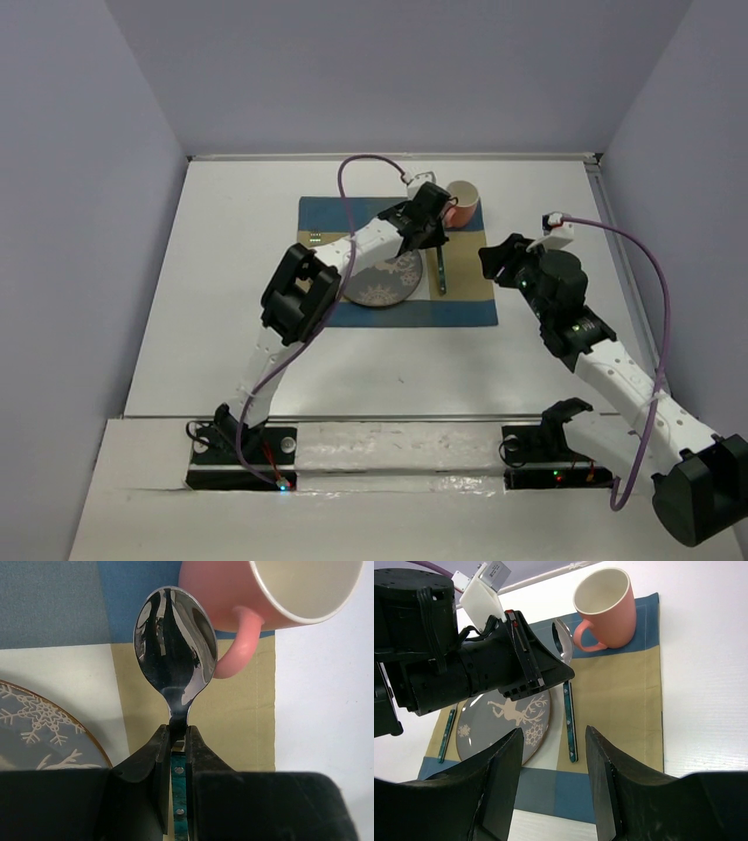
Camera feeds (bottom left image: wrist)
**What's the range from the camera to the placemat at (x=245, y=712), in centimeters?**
Estimated at 22.4 cm.

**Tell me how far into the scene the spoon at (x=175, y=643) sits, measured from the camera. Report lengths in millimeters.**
The depth is 113 mm.

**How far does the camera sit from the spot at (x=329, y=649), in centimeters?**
It's about 25.9 cm away.

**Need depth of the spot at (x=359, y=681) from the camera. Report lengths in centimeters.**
I'd estimate 29.2 cm.

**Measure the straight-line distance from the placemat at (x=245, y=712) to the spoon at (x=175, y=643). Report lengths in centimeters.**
Around 13.3 cm, point to point.

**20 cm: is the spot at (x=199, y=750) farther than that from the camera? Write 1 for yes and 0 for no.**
0

